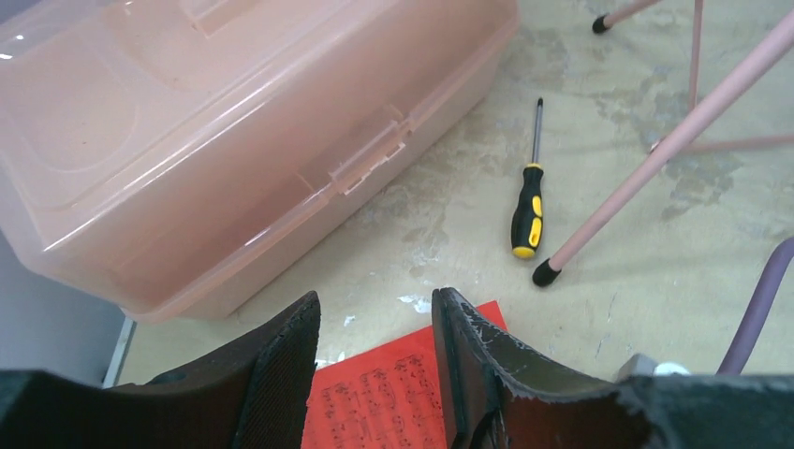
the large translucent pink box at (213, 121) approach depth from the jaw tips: 12.5 cm.
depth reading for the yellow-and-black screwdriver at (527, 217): 38.9 cm.
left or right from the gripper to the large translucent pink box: Left.
